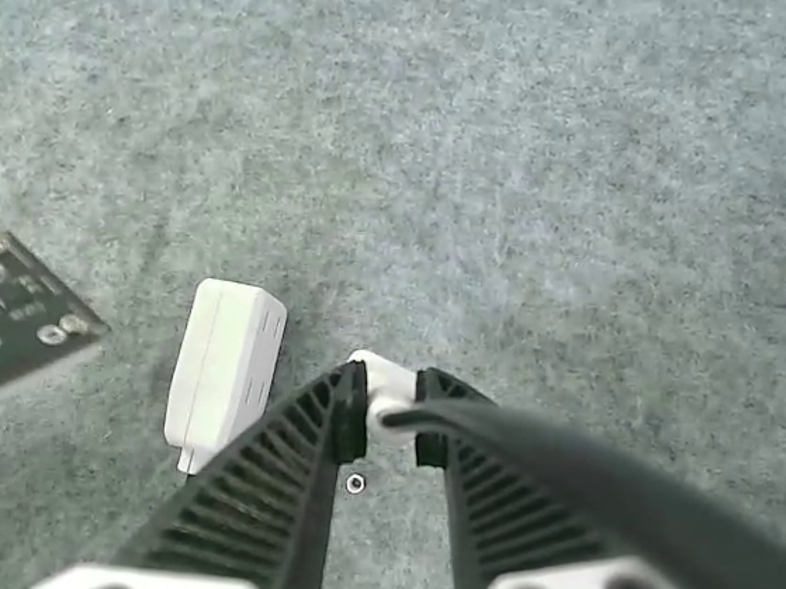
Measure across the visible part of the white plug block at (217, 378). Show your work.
Physical span ≈ 3.0 cm
Endpoints: (176, 367), (268, 393)
Span in pixels = √((268 − 176)² + (393 − 367)²) = 96 px
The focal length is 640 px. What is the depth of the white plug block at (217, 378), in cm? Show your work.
Distance = focal length × physical span / span in pixels = 640 × 3.0 / 96 = 20.0 cm
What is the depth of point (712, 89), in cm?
23.5
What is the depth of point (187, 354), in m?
0.196
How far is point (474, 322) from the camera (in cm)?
21.5
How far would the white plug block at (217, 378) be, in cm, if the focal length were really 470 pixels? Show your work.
Distance = focal length × physical span / span in pixels = 470 × 3.0 / 96 = 14.7 cm
